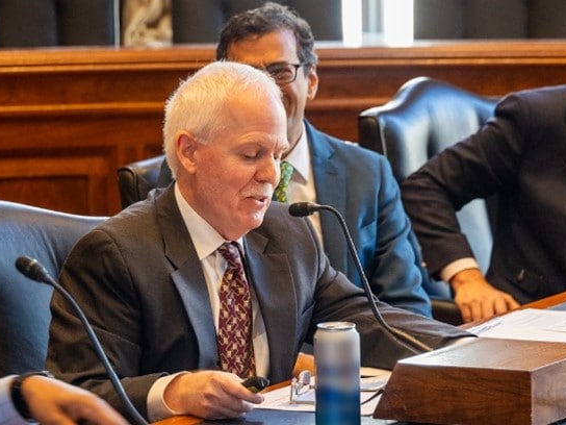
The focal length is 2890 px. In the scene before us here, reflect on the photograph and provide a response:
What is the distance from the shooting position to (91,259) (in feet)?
14.8

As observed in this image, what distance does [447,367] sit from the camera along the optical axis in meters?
3.87

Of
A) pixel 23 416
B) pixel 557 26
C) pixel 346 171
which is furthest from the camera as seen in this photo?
pixel 557 26

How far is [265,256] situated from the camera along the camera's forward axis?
4883mm

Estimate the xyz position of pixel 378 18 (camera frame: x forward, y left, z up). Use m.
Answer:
(13.74, -0.45, 0.92)

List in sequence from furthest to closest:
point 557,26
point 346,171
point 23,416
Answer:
point 557,26 > point 346,171 > point 23,416

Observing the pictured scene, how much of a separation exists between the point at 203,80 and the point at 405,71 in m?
4.84

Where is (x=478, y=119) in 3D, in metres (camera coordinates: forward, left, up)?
(8.20, -0.55, 0.26)

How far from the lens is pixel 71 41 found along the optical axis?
11134mm

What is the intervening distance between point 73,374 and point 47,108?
4.80 m

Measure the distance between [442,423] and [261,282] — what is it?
95 cm

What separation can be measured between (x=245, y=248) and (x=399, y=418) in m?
0.96

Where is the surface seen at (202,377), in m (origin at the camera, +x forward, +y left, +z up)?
(3.97, 0.11, -0.23)

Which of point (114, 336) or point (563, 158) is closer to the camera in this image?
point (114, 336)

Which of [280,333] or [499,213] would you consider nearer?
[280,333]

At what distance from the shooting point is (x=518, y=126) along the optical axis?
291 inches

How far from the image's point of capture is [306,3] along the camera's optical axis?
36.4 feet

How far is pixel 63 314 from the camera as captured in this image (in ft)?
14.4

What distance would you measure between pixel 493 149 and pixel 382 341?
2574mm

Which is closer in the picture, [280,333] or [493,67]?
[280,333]

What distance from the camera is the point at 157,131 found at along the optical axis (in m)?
9.15

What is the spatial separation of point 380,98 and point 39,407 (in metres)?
5.93

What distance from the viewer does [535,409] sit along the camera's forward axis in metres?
3.78
